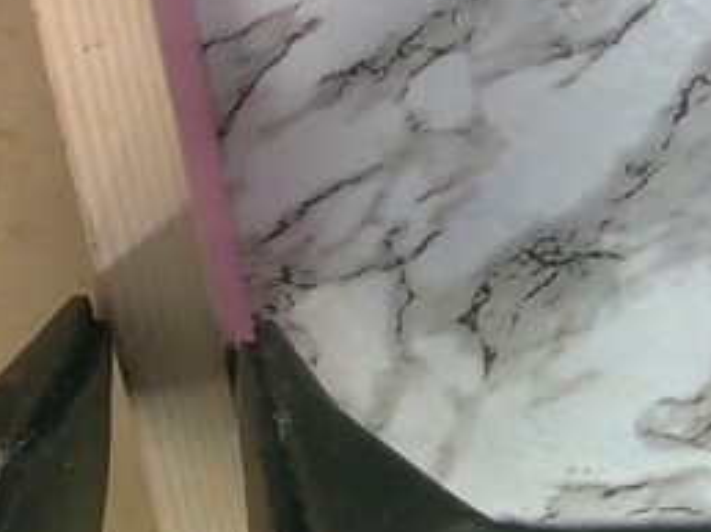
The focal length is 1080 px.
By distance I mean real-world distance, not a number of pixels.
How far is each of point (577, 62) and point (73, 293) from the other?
0.077 meters

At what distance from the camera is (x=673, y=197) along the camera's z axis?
0.152 metres

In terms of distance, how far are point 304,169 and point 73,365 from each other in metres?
0.047

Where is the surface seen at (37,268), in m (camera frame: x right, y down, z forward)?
(-0.046, 0.000, 0.154)

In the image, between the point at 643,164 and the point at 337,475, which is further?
the point at 643,164

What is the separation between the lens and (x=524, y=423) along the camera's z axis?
0.555ft

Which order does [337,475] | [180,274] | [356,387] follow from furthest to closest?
[356,387]
[180,274]
[337,475]

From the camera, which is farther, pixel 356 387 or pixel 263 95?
pixel 356 387

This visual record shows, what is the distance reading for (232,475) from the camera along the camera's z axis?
0.155 meters

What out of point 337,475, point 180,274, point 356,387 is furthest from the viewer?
point 356,387

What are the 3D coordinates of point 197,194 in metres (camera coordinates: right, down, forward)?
(-0.021, -0.009, 0.140)

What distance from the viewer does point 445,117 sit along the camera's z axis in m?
0.148

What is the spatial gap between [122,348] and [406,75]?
0.175 ft

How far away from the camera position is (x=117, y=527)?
0.566 ft

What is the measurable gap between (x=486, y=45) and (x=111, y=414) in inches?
2.84

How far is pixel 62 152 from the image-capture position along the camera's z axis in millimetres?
145

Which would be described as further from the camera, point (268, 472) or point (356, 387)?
point (356, 387)

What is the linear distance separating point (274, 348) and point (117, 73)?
3.9 centimetres

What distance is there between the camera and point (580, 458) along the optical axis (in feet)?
0.562

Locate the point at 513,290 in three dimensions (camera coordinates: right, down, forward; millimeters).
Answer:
(22, 3, 159)

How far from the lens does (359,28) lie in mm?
143

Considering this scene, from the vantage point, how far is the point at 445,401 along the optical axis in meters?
0.168
